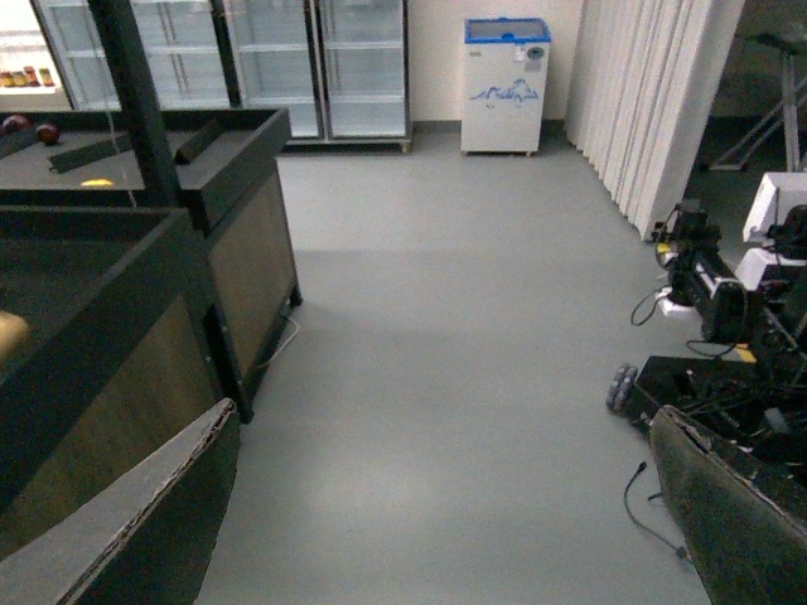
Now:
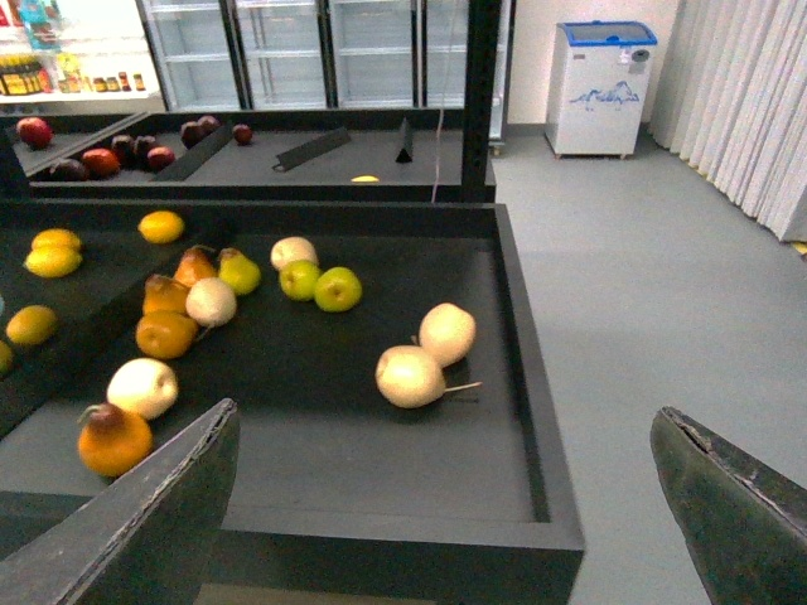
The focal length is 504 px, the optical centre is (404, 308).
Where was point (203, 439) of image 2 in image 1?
on the gripper
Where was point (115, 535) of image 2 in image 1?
on the gripper
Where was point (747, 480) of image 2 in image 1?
on the gripper
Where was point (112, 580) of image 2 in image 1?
on the gripper
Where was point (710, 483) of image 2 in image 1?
on the gripper
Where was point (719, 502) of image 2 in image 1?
on the gripper
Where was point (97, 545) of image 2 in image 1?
on the gripper
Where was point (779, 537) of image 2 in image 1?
on the gripper
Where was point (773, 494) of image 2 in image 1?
on the gripper
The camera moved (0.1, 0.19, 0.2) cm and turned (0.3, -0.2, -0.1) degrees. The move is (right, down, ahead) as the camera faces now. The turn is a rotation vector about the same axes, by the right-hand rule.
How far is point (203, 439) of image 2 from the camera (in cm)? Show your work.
Same point in image 1: it moves with the camera, so can't triangulate
Estimated depth: about 8.4 cm
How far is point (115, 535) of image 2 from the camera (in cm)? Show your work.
Same point in image 1: it moves with the camera, so can't triangulate
Estimated depth: about 6.5 cm
